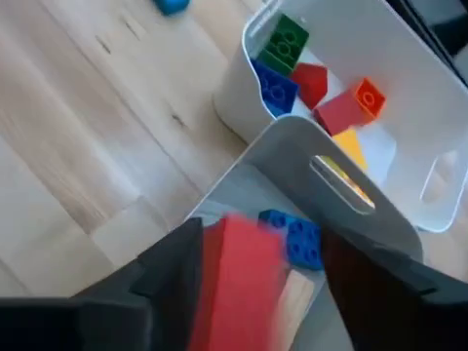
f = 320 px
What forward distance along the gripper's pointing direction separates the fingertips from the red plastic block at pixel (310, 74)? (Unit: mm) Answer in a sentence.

The fingertips would draw level with the red plastic block at pixel (310, 74) after a forward move of 194 millimeters.

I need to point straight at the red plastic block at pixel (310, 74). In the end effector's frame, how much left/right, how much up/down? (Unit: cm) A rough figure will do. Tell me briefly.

Go 5 centimeters to the right and 4 centimeters up.

